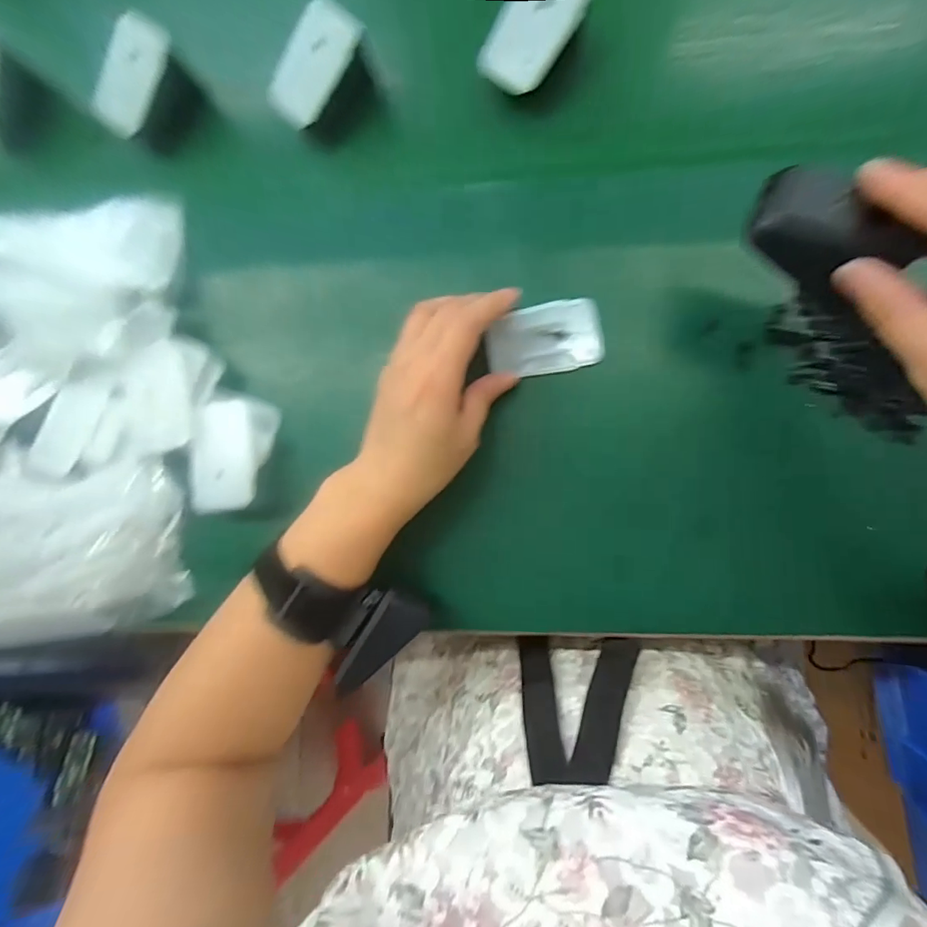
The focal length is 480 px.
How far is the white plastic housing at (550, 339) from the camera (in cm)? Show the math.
Edge pixels: (482, 347), (602, 331)
True size ≈ 7.8 cm
Size in the image = √((602 - 482)² + (347 - 331)²) = 121 px
Distance = focal length · true size / size in the image = 480 · 7.8 / 121 = 30.9 cm
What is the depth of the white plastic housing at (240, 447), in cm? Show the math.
Edge pixels: (244, 394), (207, 514)
True size ≈ 8.2 cm
Size in the image = √((244 - 207)² + (514 - 394)²) = 126 px
Distance = focal length · true size / size in the image = 480 · 8.2 / 126 = 31.2 cm
